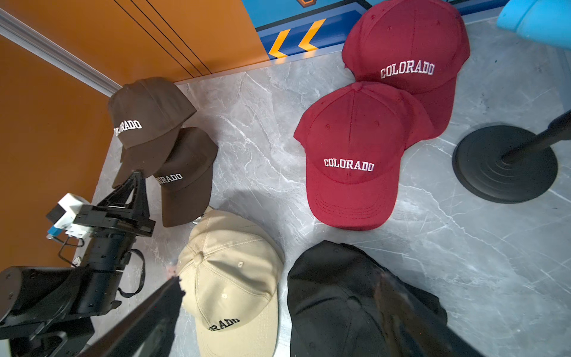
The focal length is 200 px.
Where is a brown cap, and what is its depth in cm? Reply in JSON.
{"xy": [149, 107], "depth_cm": 42.3}
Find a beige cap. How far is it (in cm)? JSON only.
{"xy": [230, 258], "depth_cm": 31.3}
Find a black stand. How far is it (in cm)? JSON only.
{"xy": [504, 160], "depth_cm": 29.1}
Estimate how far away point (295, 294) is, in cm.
28.8
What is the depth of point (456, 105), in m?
0.355
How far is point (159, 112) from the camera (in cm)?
42.7
